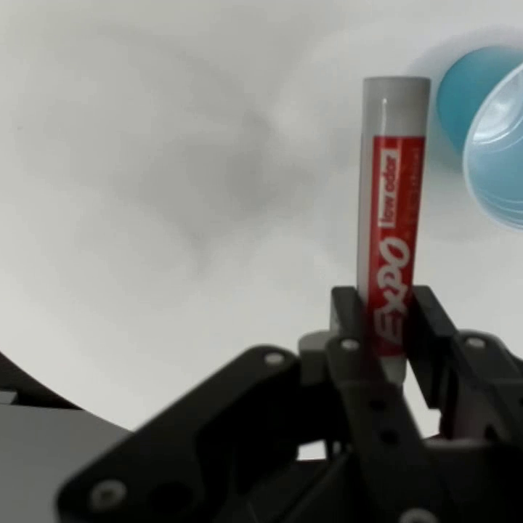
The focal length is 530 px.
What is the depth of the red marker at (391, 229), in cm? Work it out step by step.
Physical size ≈ 1.7 cm
Opposite edges: (358, 227), (417, 232)
Apparent size = sqrt((417 - 358)^2 + (232 - 227)^2) = 59 px
Depth = focal length * physical size / apparent size = 530 * 1.7 / 59 = 15.3 cm
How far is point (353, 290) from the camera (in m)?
0.162
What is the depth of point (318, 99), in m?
0.367
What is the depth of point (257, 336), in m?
0.469
